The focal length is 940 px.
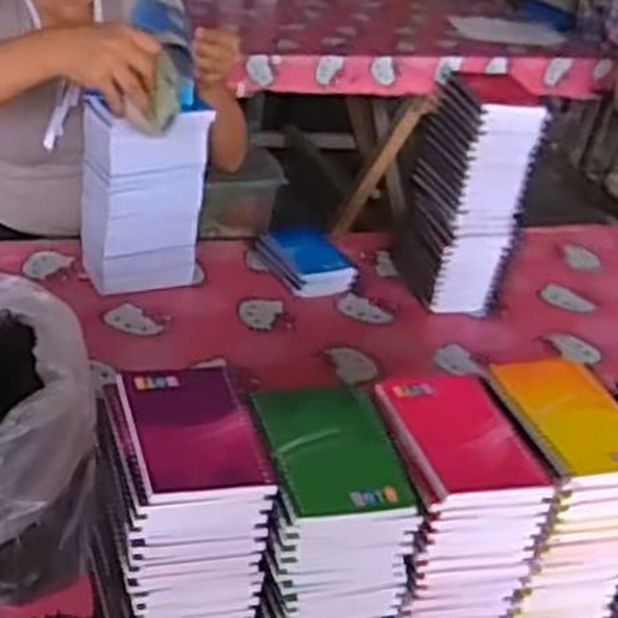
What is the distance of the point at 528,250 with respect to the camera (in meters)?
1.590

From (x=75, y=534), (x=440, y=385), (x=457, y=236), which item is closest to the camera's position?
(x=440, y=385)

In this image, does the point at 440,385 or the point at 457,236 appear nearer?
the point at 440,385

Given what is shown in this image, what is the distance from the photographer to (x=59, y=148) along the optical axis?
1.366 meters

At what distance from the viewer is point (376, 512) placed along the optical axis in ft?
1.941

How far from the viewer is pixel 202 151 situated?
1.221 meters

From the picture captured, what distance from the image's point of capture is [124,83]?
106.1 centimetres

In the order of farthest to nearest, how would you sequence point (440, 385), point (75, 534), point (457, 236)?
point (457, 236) > point (75, 534) > point (440, 385)

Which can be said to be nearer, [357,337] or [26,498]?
[26,498]

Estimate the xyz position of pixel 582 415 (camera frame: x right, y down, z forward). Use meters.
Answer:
(0.202, 0.082, 0.722)

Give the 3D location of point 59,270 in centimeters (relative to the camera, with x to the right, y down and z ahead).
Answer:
(-35.2, -5.4, 130.9)

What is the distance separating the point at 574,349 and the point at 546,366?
1.952ft

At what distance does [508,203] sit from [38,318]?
0.645 meters

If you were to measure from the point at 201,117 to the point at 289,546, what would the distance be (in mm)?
732

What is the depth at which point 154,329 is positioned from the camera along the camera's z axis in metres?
1.216

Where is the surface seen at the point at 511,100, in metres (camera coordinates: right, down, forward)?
(0.255, -0.263, 1.280)

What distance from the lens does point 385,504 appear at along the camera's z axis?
594 millimetres

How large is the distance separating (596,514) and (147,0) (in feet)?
2.446

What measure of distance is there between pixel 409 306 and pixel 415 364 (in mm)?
120

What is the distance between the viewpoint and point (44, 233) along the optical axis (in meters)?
1.415

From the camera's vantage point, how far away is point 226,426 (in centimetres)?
61.6

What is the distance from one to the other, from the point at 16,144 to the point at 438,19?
69.00 inches
